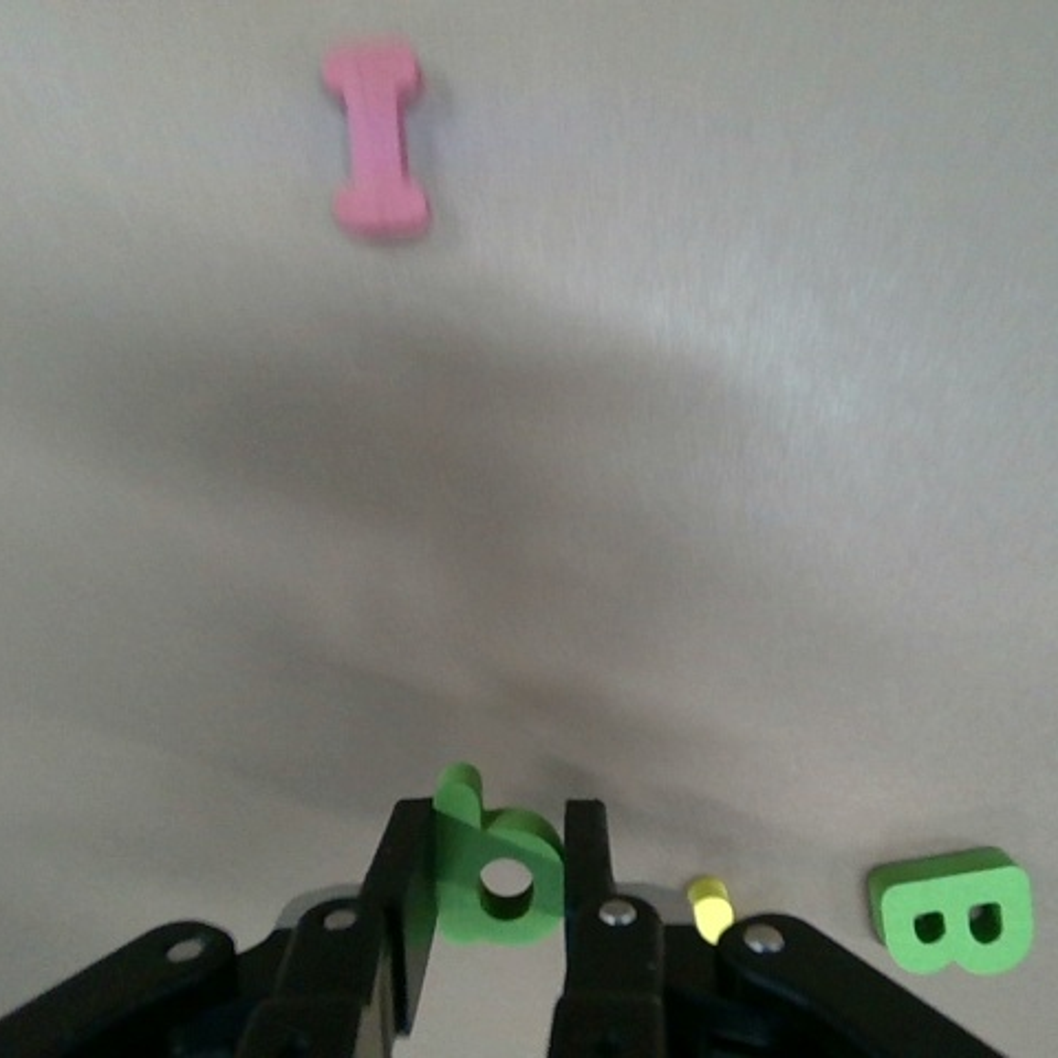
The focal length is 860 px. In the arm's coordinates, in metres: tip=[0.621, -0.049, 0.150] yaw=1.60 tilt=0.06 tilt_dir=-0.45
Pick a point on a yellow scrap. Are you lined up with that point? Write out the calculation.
Yellow scrap: pixel (710, 900)
Going straight down, the gripper lands at: (500, 842)
Error right in the image ≈ 0.047 m
Error up in the image ≈ -0.039 m
Image right, in the arm's axes = (cos(yaw), sin(yaw)) = (cos(1.60), sin(1.60)) = (-0.029, 1.000)
Image up, in the arm's axes = (-sin(yaw), cos(yaw)) = (-1.000, -0.029)
Move = error right × image right + error up × image up = 0.047 × (-0.029, 1.000) + (-0.039) × (-1.000, -0.029) = (0.038, 0.048) m
New position = tip + move = (0.621, -0.049) + (0.038, 0.048) = (0.659, -0.001) m
Length of the move = √(0.038² + 0.048²) = 0.061 m
Lined up (within 0.02 m)? 0.061 ≥ 0.02, so no
